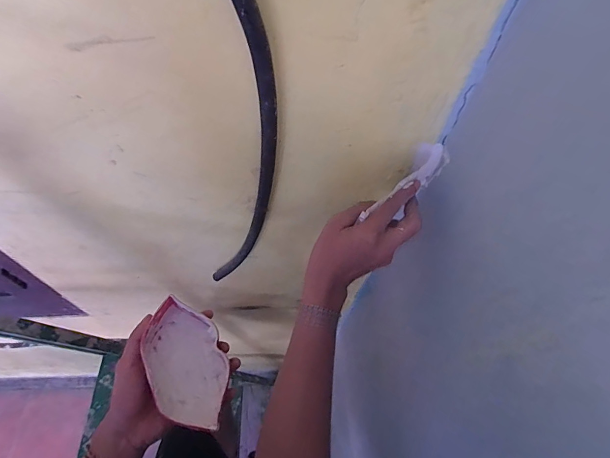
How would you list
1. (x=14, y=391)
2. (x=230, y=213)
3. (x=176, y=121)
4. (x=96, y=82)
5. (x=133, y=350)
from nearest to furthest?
(x=96, y=82) < (x=176, y=121) < (x=133, y=350) < (x=230, y=213) < (x=14, y=391)

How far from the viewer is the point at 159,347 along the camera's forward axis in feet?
1.49

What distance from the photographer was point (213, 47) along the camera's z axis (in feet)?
1.01

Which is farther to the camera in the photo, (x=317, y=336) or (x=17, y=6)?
(x=317, y=336)

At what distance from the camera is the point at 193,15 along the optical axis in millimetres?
285

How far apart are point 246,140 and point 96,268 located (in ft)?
1.42

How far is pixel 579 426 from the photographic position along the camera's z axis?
0.32m

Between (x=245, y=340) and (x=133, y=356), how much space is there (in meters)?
0.66

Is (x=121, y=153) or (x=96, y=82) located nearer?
(x=96, y=82)

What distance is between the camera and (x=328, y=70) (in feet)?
1.11

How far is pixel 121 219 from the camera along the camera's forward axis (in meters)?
0.53

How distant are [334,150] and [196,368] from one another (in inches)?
12.28

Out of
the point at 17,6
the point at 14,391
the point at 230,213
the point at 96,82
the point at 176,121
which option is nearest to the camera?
the point at 17,6

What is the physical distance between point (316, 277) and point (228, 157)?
17.5cm

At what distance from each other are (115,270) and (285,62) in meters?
0.53

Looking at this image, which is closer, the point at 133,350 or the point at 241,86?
the point at 241,86

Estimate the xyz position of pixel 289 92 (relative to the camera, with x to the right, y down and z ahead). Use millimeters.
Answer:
(-16, -134, 354)

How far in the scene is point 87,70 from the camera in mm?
321

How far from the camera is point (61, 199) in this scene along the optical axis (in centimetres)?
47.5

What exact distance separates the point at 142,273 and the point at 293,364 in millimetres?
416

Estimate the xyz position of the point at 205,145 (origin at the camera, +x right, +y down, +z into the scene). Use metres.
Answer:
(-0.115, -0.097, 0.415)

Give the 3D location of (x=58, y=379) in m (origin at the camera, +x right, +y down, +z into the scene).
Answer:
(-1.007, 0.610, 1.485)

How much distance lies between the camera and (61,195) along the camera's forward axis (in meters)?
0.46
